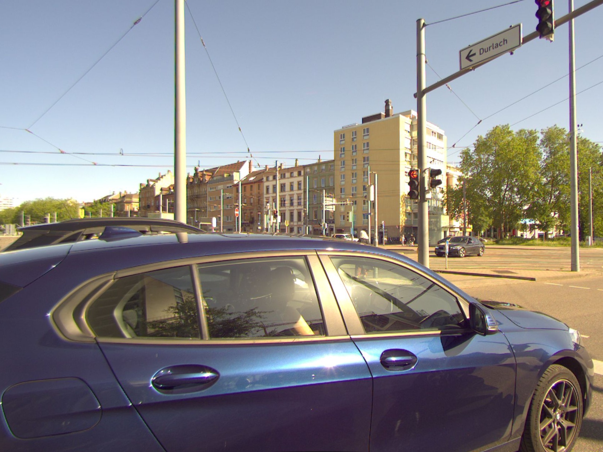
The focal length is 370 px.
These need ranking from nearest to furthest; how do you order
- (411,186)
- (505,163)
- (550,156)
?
(411,186)
(505,163)
(550,156)

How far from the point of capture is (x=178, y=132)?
28.5ft

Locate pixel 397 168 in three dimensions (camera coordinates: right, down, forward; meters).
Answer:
(17.72, -9.99, 67.11)

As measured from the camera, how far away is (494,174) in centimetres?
6090

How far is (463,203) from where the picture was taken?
5986 centimetres

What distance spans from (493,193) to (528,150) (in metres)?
8.20

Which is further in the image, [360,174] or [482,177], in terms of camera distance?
[360,174]

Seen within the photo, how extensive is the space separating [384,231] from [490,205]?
24.1 m

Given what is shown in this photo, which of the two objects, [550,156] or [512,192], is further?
[512,192]

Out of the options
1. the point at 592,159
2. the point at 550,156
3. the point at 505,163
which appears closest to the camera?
the point at 505,163

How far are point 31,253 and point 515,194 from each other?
3307 inches

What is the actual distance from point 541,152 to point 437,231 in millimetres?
34468

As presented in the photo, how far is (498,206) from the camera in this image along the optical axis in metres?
60.8

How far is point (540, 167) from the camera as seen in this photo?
6385 cm

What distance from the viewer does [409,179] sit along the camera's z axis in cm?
1018

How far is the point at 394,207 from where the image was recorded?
6746 cm

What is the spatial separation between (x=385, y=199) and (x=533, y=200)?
25.3m

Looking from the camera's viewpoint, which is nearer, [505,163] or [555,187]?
[505,163]

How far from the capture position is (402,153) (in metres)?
68.5

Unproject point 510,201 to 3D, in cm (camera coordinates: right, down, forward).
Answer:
(3517, -394, 6068)

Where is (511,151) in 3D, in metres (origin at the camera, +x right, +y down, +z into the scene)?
(32.60, -11.08, 55.92)

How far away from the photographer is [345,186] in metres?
75.5

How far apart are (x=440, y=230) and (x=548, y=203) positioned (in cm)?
2592
